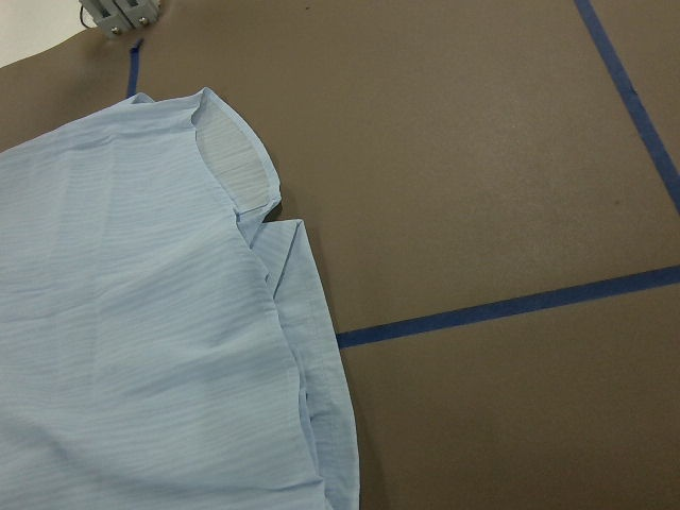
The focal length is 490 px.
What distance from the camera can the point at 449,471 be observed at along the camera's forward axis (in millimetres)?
261

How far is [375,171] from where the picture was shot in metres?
0.359

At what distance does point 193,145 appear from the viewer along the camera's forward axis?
425 millimetres

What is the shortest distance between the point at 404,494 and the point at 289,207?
20.7cm

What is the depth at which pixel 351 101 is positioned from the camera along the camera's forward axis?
39.5 centimetres

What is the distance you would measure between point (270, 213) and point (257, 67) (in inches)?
6.21

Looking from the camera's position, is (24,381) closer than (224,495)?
No

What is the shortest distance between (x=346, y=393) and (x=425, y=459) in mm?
57

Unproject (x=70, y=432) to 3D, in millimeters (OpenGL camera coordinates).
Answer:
(-181, -120, -328)

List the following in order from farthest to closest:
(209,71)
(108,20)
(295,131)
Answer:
(108,20) → (209,71) → (295,131)

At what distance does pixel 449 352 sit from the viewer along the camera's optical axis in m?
0.288

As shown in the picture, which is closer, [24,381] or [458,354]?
[458,354]

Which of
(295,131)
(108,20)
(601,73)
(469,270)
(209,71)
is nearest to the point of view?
(469,270)

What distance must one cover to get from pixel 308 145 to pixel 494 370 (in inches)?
8.63

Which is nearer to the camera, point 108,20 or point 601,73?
point 601,73

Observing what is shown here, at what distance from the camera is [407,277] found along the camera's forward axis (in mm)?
316

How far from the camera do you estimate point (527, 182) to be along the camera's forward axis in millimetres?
322

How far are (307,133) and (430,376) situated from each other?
8.48 inches

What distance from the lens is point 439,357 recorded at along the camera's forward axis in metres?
0.288

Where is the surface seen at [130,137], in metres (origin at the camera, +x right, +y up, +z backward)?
(-0.194, 0.106, -0.451)

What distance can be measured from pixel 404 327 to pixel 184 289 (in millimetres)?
166

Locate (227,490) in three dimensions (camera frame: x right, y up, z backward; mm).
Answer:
(-66, -138, -285)

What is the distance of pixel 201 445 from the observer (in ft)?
0.981
